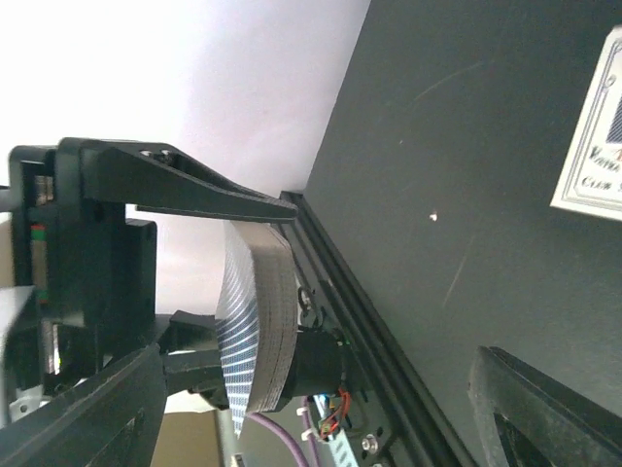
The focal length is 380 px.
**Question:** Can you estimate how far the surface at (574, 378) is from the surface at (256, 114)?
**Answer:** It's about 18.9 inches.

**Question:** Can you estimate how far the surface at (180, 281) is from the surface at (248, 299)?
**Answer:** It's about 23.2 inches.

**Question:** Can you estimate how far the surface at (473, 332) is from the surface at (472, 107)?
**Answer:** It's about 6.5 inches.

